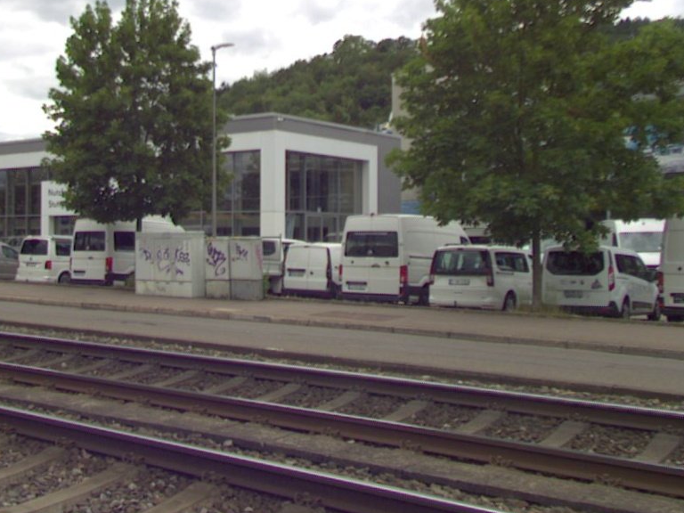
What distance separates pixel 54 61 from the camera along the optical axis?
25.7m

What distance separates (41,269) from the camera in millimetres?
30845

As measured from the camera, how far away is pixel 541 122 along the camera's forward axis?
17081 millimetres

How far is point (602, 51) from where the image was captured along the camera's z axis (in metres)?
18.6

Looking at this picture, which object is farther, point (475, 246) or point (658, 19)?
point (475, 246)

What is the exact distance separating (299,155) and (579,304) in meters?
21.3

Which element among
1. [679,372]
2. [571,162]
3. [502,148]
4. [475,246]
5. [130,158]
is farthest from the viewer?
[130,158]

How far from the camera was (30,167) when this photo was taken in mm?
46370

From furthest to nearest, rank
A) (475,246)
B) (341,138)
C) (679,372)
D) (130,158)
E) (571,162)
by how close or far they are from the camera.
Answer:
(341,138), (130,158), (475,246), (571,162), (679,372)

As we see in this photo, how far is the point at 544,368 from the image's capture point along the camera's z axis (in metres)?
10.5

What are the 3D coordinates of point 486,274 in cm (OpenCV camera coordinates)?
(330, 40, 2181)

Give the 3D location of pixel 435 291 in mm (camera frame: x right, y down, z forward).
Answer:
(2200, 807, 22425)

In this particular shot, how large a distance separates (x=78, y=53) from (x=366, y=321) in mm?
12826

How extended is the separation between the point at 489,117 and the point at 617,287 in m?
5.33

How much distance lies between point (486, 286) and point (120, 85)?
1099 cm

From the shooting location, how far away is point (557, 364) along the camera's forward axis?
10898 mm

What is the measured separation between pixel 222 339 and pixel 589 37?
10.5 m

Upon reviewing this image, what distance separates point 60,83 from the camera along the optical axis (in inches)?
998

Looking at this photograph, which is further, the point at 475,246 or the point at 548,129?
the point at 475,246

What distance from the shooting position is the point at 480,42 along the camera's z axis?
17.4 metres

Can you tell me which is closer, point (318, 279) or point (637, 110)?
point (637, 110)

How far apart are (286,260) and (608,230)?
9.70m

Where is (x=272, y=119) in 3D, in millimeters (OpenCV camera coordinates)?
(-3046, -5763, 38263)
